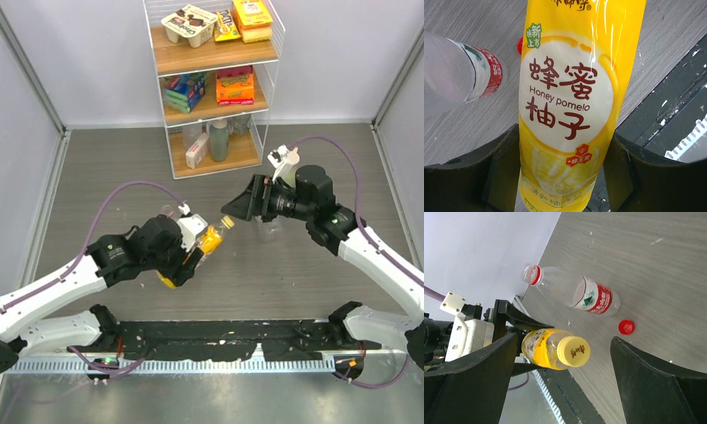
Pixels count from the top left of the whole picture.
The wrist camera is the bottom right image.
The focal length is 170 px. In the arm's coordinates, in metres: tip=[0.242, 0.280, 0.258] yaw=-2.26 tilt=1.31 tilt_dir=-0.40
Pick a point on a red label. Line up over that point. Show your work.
Red label: at (592, 296)
Going straight down, the gripper lands at: (664, 356)
Offset right in the picture ≈ -0.070 m
Offset up in the picture ≈ 0.106 m
Picture right, in the arm's axes = (cos(yaw), sin(yaw)) = (cos(-2.26), sin(-2.26)) = (-0.636, -0.772)
Picture up, in the arm's axes = (-sin(yaw), cos(yaw)) = (0.772, -0.636)
Move = offset right * picture right + offset up * picture up = -0.070 * (-0.636, -0.772) + 0.106 * (0.772, -0.636) = (0.126, -0.013) m
Target = tip + move = (0.242, 0.280) + (0.126, -0.013) = (0.368, 0.267) m
Distance to move = sqrt(0.126^2 + (-0.013)^2) = 0.127 m
Already lined up (within 0.02 m)? 0.127 >= 0.02, so no
